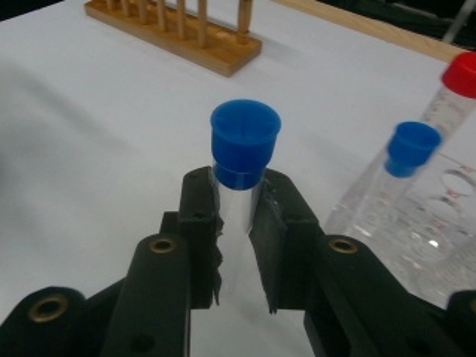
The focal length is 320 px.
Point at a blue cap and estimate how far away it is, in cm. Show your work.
Pixel: (244, 140)
Opposite edges: (211, 145), (274, 145)
Apparent size = 274 - 211 = 63 px
Actual size ~ 1.2 cm
Distance from the camera = focal length * actual size / apparent size = 320 * 1.2 / 63 = 6.1 cm
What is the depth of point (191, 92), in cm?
33.1
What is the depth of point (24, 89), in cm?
33.2
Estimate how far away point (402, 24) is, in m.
1.700
